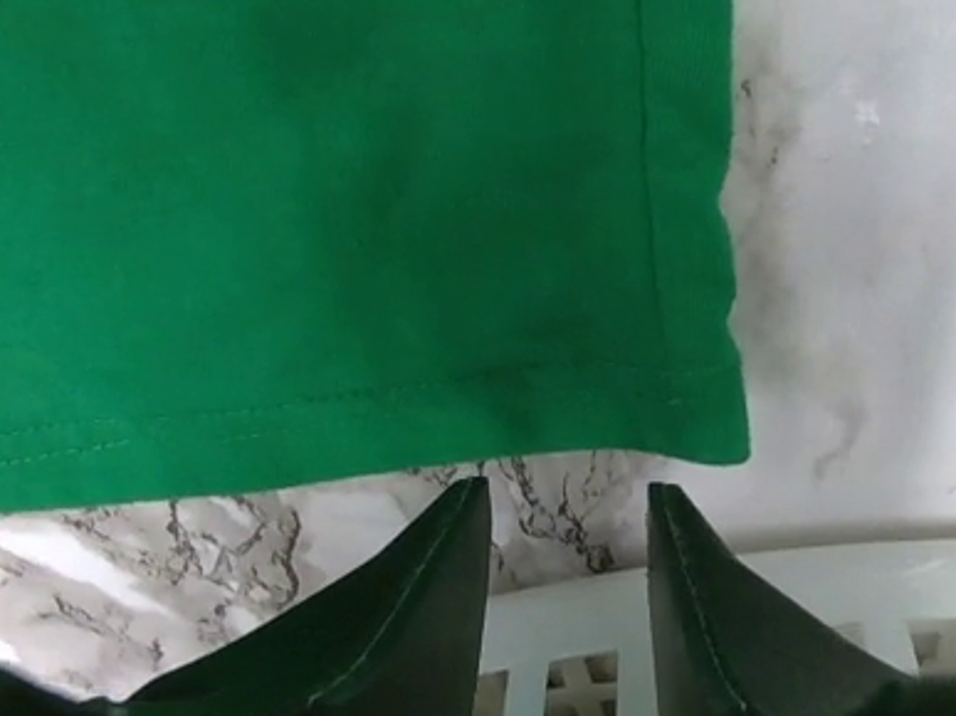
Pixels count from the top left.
Operator: Gripper aimed at the green cloth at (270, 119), within 3 cm?
Robot: No
Operator: Along the tool's pointing axis, how far past the tip is the green cloth?
Robot: That'd be 2.6 cm.
